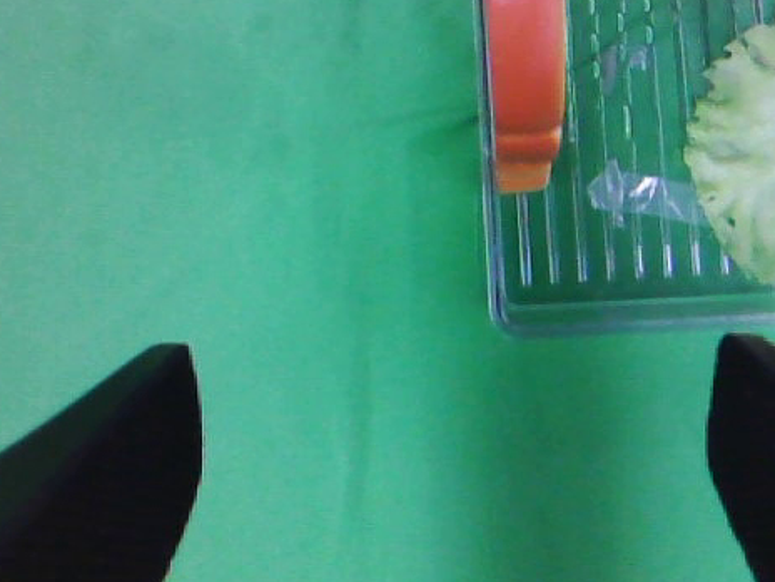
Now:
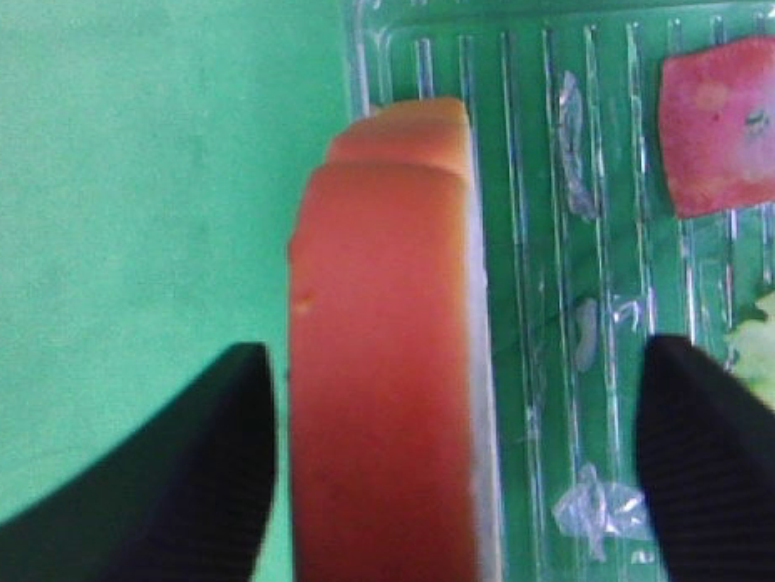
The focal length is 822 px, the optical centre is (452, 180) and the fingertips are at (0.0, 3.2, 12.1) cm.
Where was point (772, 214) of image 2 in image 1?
out of view
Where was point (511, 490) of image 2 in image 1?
[560, 177]
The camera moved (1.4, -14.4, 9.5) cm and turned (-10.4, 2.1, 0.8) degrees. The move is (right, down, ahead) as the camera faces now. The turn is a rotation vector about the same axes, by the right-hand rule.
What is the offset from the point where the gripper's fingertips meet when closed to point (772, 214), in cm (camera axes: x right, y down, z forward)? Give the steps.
Same point in image 1: out of view, so can't triangulate
Estimated depth ≈ 22.2 cm
Right of the camera = (x − centre x) × depth ÷ focal length = (772 − 452) × 22.2 ÷ 822 = 8.6 cm
Down from the camera = (y − centre y) × depth ÷ focal length = (214 − 180) × 22.2 ÷ 822 = 0.9 cm
Offset = (right, down, depth) − fingertips = (8.6, 0.9, 22.2) − (0.0, 3.2, 12.1) = (8.6, -2.3, 10.1) cm
Would the fingertips close on that exact spot? no
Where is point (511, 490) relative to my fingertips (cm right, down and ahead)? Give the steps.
Same point in image 1: (560, 177)
Lens distortion: small
Corrected for the turn = (560, 177) rotated by (10.4, -2.1, -0.8) degrees = (530, 25)
Shift in y = 25 − 490 = -465 px
Pixels from centre = 25 − 180 = -155 px
Depth = (focal length × move down − pixels from centre × move ahead) ÷ shift = (822 × (-14.4) − (-155) × 9.5) ÷ (-465) = (-11836.8 − (-1472.5)) ÷ (-465) = -10364.3 ÷ (-465) = 22.3 cm
Right of the camera = (x − centre x) × depth ÷ focal length = (511 − 452) × 22.3 ÷ 822 = 1.6 cm
Down from the camera = (y − centre y) × depth ÷ focal length = (490 − 180) × 22.3 ÷ 822 = 8.4 cm
Offset = (right, down, depth) − fingertips = (1.6, 8.4, 22.3) − (0.0, 3.2, 12.1) = (1.6, 5.2, 10.2) cm
Would the fingertips close on that exact spot? no
